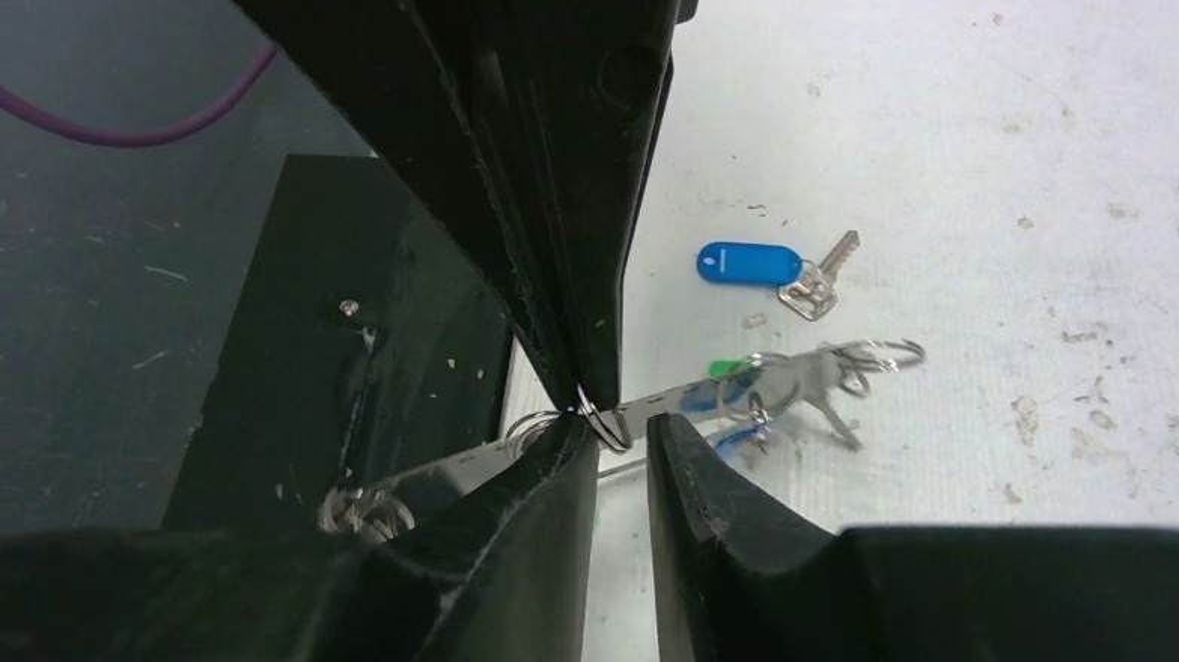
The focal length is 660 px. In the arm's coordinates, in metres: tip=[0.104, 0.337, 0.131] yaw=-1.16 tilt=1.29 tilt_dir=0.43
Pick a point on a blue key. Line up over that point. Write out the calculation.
Blue key: pixel (734, 262)
Where the gripper would land: (620, 428)
Error right in the picture ~ 0.046 m
Error up in the picture ~ 0.118 m
Picture right, in the arm's axes = (cos(yaw), sin(yaw)) = (cos(-1.16), sin(-1.16)) = (0.399, -0.917)
Picture up, in the arm's axes = (-sin(yaw), cos(yaw)) = (0.917, 0.399)
Move = error right * picture right + error up * picture up = 0.046 * (0.399, -0.917) + 0.118 * (0.917, 0.399) = (0.127, 0.005) m
New position = tip + move = (0.104, 0.337) + (0.127, 0.005) = (0.231, 0.342) m
Distance to move = sqrt(0.127**2 + 0.005**2) = 0.127 m
Lined up before moving (within 0.02 m)? 0.127 >= 0.02, so no
